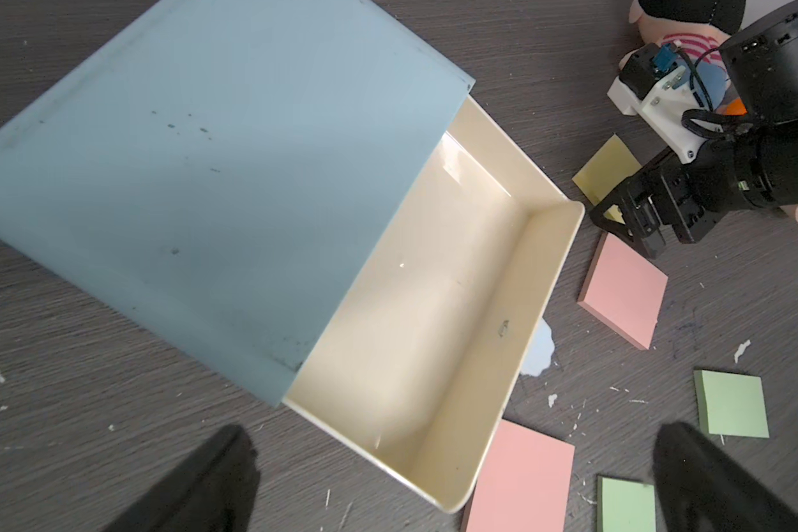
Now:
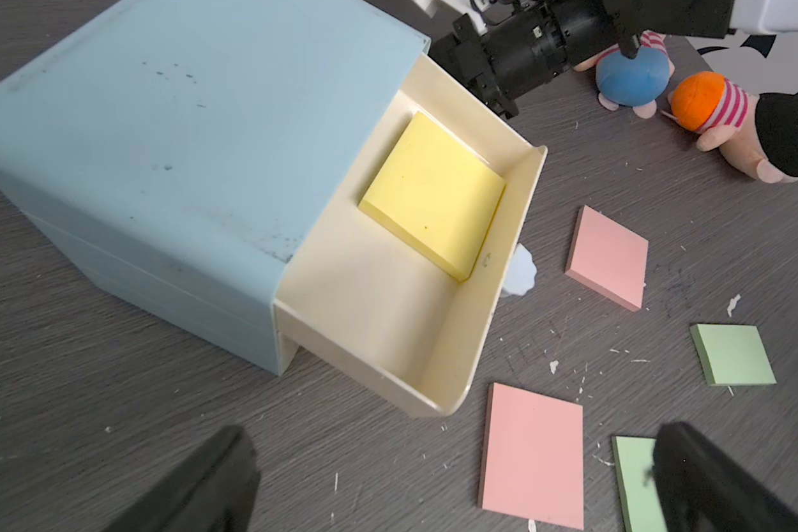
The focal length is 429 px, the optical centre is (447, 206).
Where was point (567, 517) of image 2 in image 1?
out of view
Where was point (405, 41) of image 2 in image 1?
[450, 85]
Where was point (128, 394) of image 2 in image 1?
[132, 394]
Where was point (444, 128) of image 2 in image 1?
[479, 165]
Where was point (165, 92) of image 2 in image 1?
[176, 152]
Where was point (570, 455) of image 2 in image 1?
[555, 493]
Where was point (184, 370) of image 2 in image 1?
[187, 374]
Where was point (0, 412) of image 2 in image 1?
[7, 402]
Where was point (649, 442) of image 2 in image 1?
[635, 483]
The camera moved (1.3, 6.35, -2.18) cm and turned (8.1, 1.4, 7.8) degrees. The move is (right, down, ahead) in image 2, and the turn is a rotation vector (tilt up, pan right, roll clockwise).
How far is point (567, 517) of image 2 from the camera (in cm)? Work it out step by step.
Match in image 1: out of view, so can't triangulate
Estimated depth ≈ 30.1 cm
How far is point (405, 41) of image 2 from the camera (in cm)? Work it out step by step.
Match in image 1: (450, 85)
Lens distortion: small, but non-square pixels can throw off triangulation
Estimated depth ≈ 24.5 cm
